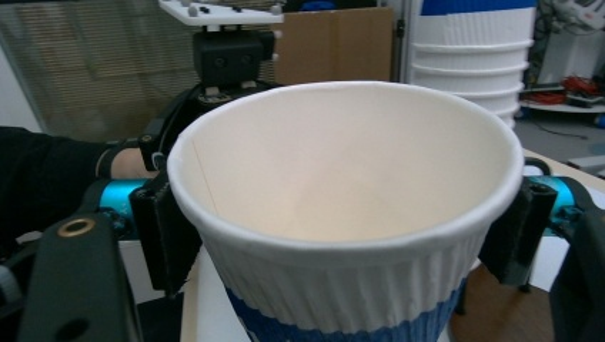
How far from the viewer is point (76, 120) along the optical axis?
86.41 inches

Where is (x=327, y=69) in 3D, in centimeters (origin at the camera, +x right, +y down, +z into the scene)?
(15.3, -61.9, 189.3)

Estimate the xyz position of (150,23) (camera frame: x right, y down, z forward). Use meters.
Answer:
(-1.068, -1.034, 2.164)

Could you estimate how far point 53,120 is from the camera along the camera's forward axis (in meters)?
2.125

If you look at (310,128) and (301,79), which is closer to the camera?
(310,128)

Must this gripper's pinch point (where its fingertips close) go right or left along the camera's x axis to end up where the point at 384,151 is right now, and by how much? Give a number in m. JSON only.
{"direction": "right", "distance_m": 0.019}

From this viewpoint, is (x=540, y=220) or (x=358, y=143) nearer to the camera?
(x=540, y=220)

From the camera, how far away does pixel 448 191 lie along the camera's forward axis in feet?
0.303

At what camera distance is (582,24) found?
2152 millimetres

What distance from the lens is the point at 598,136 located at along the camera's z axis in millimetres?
2075

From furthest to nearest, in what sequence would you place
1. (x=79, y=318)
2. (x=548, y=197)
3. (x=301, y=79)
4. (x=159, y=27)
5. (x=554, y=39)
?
1. (x=554, y=39)
2. (x=159, y=27)
3. (x=301, y=79)
4. (x=548, y=197)
5. (x=79, y=318)

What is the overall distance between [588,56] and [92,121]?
3811 millimetres

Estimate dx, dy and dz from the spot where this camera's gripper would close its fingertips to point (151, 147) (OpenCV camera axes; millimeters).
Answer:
(-92, -19, 58)

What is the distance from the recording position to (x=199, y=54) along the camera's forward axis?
192 millimetres

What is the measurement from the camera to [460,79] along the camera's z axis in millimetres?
217

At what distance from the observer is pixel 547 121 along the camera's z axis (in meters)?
2.385

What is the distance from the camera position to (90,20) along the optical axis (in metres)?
2.016

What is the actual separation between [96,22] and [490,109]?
2528 millimetres

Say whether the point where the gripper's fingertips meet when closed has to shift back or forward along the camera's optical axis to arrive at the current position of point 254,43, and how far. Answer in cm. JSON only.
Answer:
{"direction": "forward", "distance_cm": 8.4}

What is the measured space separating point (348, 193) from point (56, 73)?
261.5cm

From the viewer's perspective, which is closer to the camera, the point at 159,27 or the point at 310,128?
the point at 310,128

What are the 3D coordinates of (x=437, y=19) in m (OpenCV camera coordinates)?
(0.094, -0.106, 0.215)

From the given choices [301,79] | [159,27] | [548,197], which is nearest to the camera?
[548,197]

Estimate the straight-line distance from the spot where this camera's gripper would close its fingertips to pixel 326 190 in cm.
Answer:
0.1

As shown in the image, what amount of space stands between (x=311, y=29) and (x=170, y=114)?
1796mm

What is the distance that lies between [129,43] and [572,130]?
320.8cm

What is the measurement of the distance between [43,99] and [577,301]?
8.924 ft
